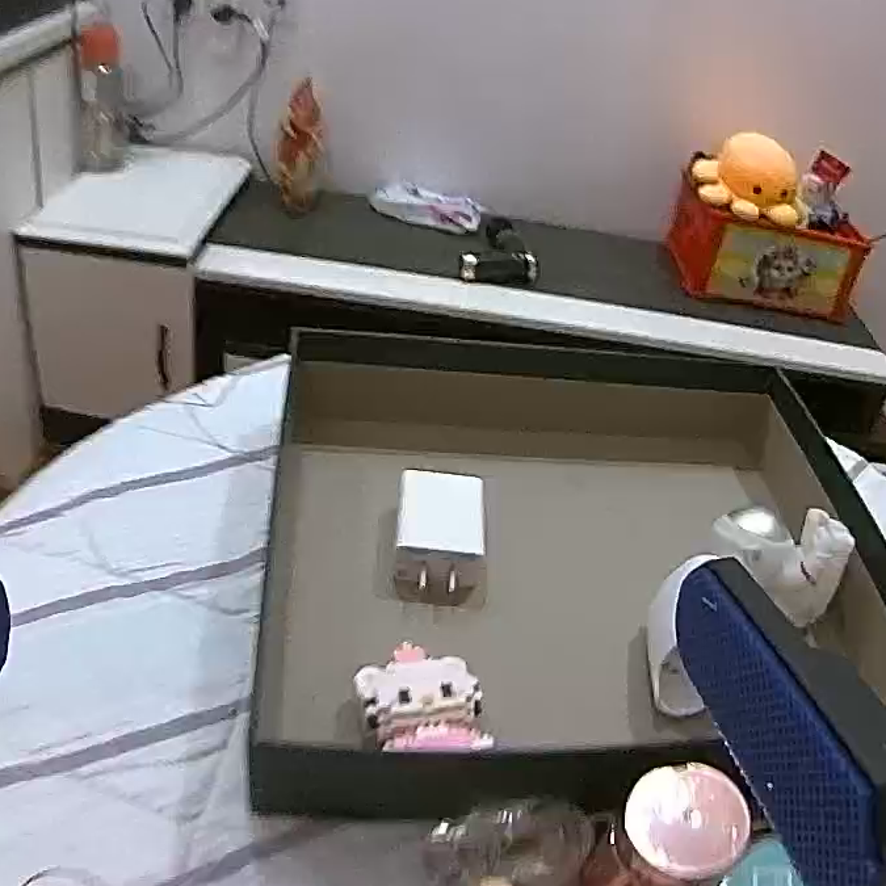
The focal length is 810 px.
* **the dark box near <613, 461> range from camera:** 42.2 cm
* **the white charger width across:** 3.8 cm
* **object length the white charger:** 5.9 cm
